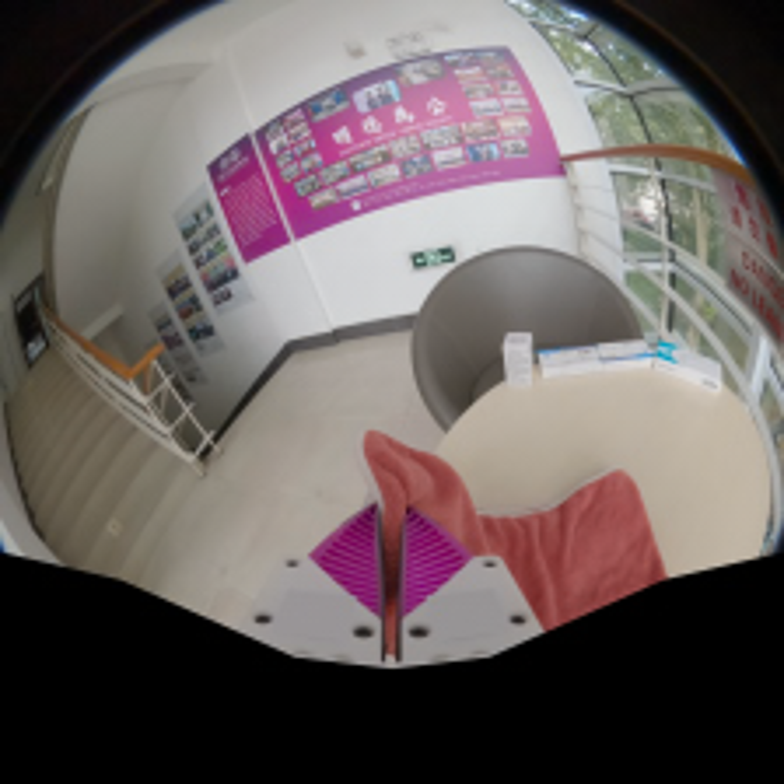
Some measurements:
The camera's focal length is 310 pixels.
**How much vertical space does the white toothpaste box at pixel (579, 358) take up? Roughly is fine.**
18 mm

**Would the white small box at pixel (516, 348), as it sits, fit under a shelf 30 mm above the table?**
no

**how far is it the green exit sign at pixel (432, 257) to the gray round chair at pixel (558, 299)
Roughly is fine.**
1417 mm

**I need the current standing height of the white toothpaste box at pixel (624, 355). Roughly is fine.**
18 mm

